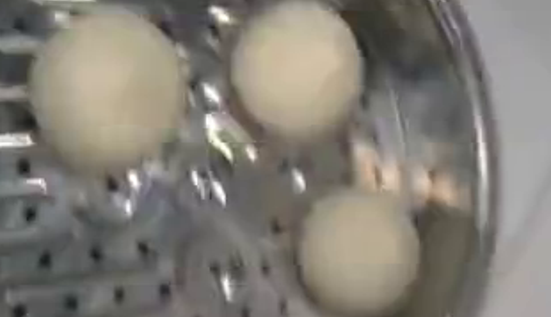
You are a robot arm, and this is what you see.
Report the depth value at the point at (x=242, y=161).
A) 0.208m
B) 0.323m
B)
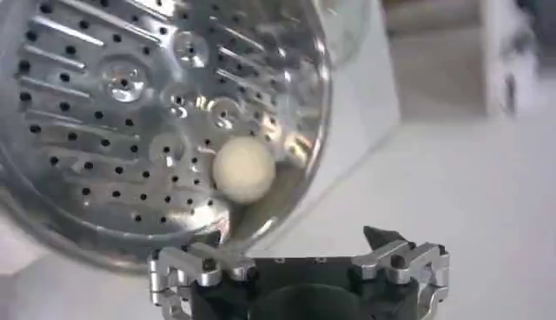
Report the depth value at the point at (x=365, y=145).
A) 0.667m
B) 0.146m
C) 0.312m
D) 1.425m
A)
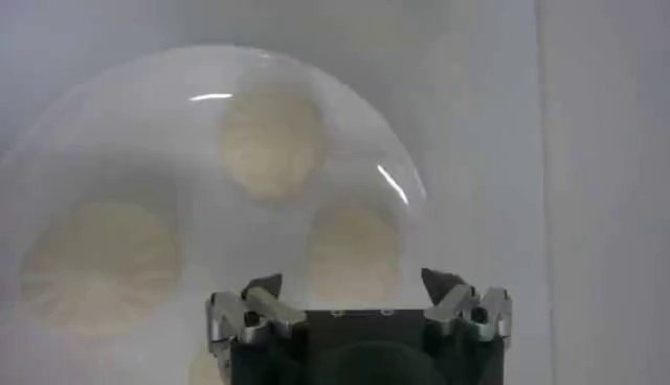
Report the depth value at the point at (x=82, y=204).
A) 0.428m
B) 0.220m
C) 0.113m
B)
